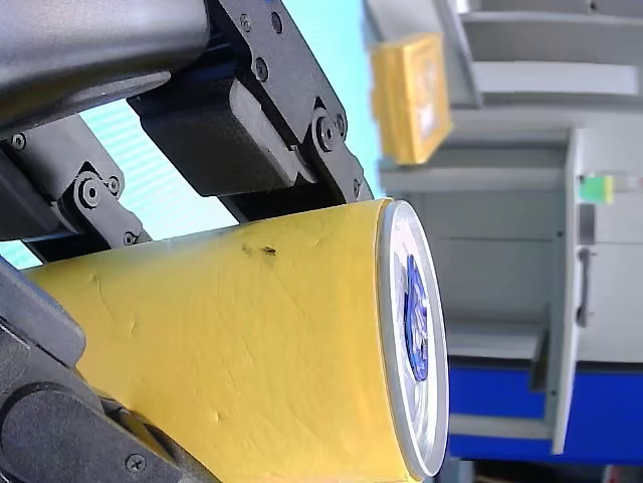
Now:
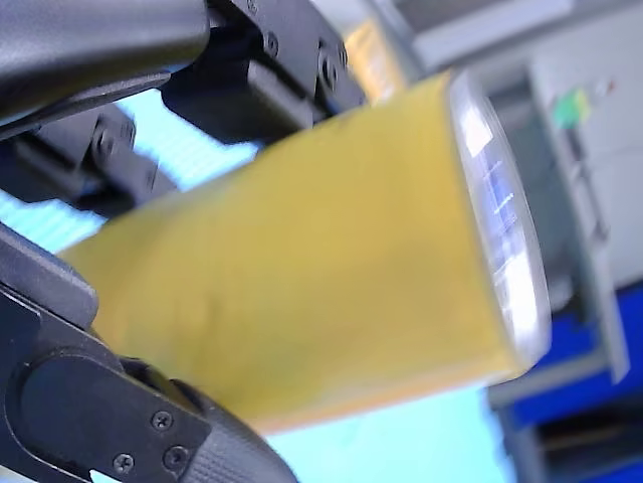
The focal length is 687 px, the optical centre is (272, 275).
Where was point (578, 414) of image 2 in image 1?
[512, 461]
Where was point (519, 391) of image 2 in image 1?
[459, 428]
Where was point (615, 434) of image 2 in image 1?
out of view
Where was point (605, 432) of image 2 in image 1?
out of view
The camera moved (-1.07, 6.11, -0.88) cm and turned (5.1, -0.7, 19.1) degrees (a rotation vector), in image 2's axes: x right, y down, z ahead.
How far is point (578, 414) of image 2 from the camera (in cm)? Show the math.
In image 1: (512, 461)
Lens distortion: too large to triangulate
Depth ≈ 329.8 cm
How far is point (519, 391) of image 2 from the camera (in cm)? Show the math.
In image 1: (459, 428)
Lens distortion: too large to triangulate
Depth ≈ 179.1 cm
